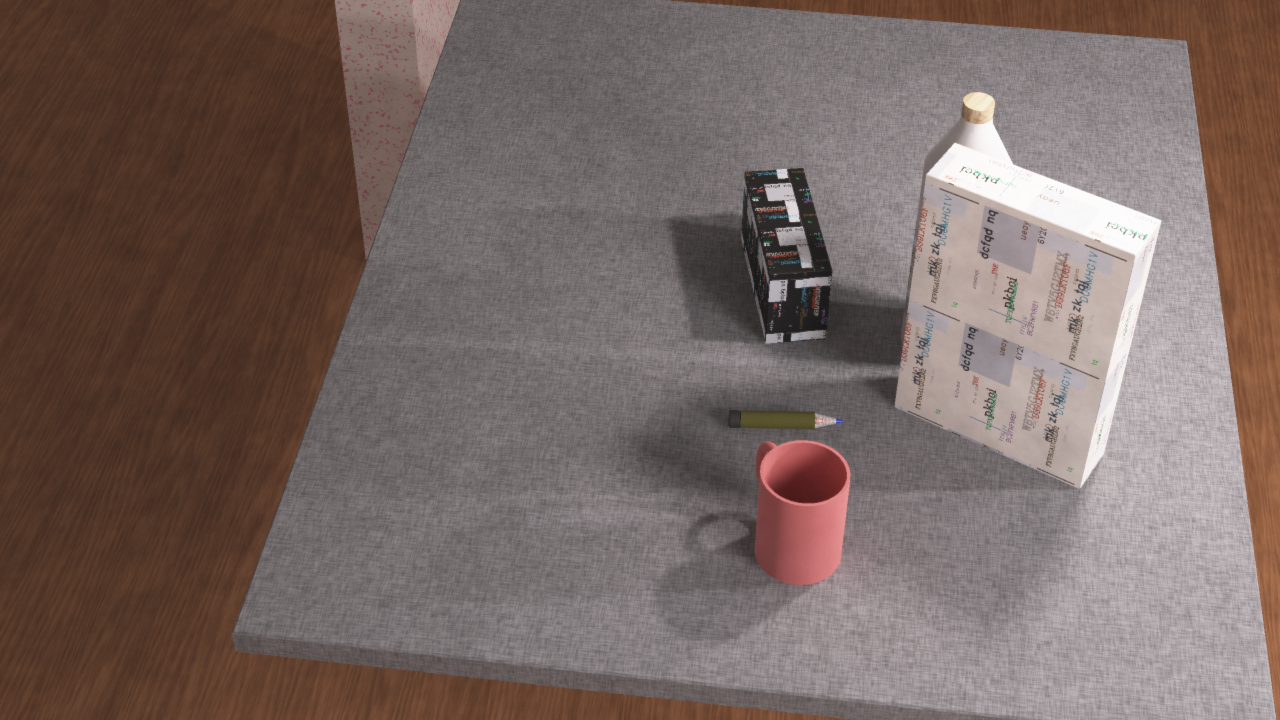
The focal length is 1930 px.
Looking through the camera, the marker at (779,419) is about one hundred ninety-five centimetres away.
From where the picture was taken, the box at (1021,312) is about one hundred eighty-one centimetres away.
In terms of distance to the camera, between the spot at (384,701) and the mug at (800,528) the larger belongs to the spot at (384,701).
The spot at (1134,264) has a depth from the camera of one hundred seventy-one centimetres.
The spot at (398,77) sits three hundred centimetres from the camera.
